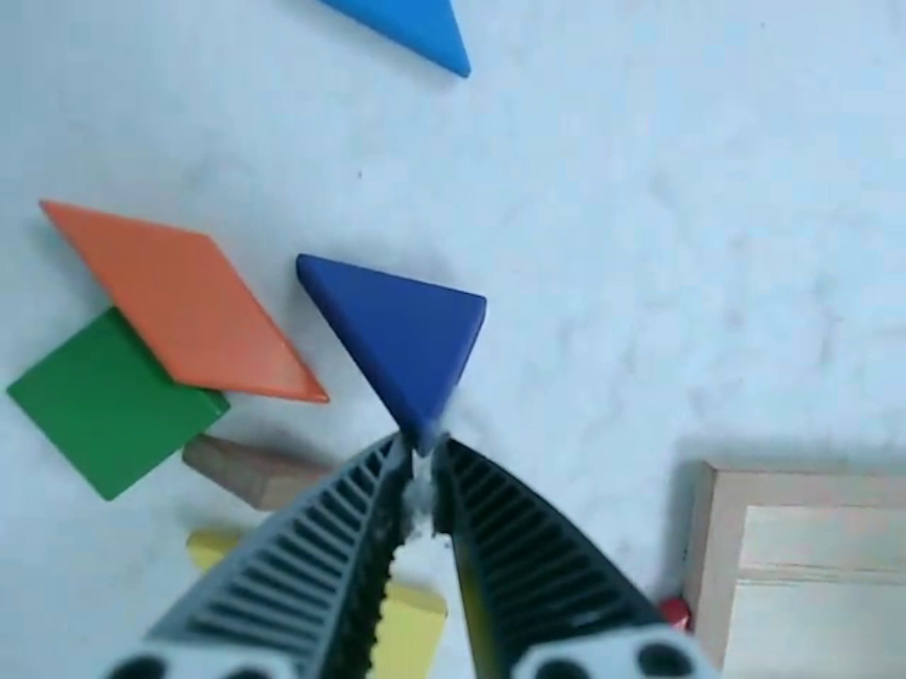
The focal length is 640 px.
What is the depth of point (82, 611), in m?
0.164
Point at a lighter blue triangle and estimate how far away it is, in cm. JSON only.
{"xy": [404, 21], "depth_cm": 14.0}
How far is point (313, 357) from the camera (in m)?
0.157
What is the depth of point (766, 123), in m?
0.158
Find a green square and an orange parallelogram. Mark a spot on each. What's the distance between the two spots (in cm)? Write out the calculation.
Green square: pixel (109, 403), depth ≈ 14.7 cm
Orange parallelogram: pixel (181, 300), depth ≈ 14.1 cm
Offset across the image ≈ 3.0 cm
Depth offset = 14.7 − 14.1 = 0.6 cm
Straight-line distance = √(offset across the image² + depth offset²) = √(3.0² + 0.6²) = 3.1 cm
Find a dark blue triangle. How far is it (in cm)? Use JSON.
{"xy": [401, 331], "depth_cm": 13.9}
